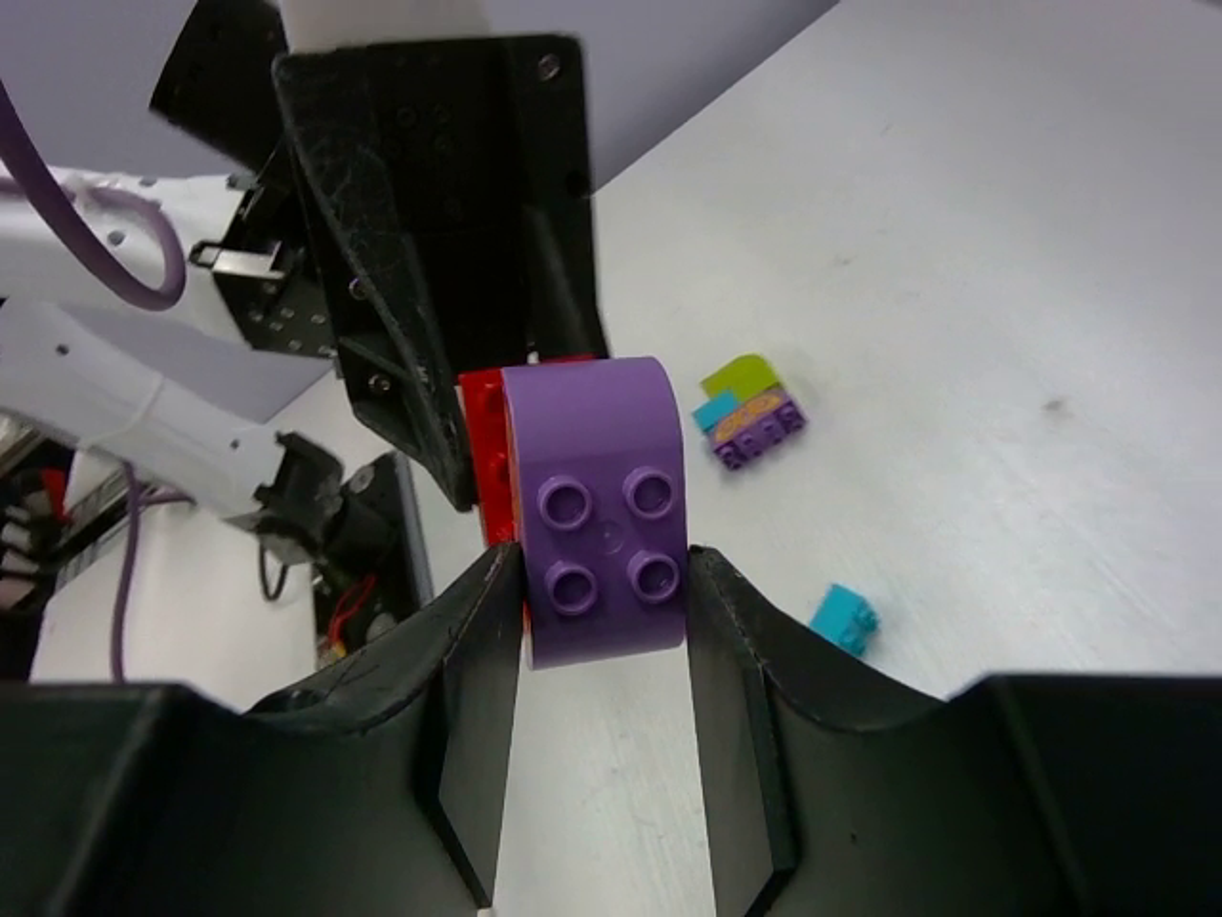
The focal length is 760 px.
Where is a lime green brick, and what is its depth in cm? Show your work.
Position in the image: (749, 373)
Edge pixels: (708, 396), (770, 365)
Size in pixels = √((770 - 708)² + (396 - 365)²) = 69 px
True size ≈ 4.6 cm
Distance from the camera = focal length × true size / size in pixels = 760 × 4.6 / 69 = 50.7 cm
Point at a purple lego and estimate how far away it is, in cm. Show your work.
Position in the image: (596, 438)
Edge pixels: (588, 364), (614, 655)
Size in pixels = √((614 - 588)² + (655 - 364)²) = 292 px
True size ≈ 5.6 cm
Distance from the camera = focal length × true size / size in pixels = 760 × 5.6 / 292 = 14.6 cm
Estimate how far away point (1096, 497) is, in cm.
39.3
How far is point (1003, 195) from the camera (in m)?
0.514
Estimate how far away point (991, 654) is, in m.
0.384
